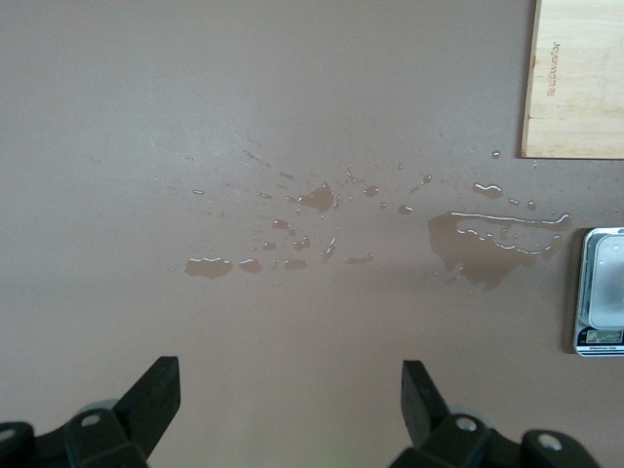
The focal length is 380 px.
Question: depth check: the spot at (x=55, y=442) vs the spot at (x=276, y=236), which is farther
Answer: The spot at (x=276, y=236)

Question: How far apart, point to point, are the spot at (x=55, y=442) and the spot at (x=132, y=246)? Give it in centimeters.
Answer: Approx. 51.8cm

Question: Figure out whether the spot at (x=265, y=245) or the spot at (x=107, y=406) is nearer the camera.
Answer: The spot at (x=107, y=406)

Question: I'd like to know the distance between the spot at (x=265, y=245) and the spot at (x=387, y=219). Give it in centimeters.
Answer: Approx. 18.8cm

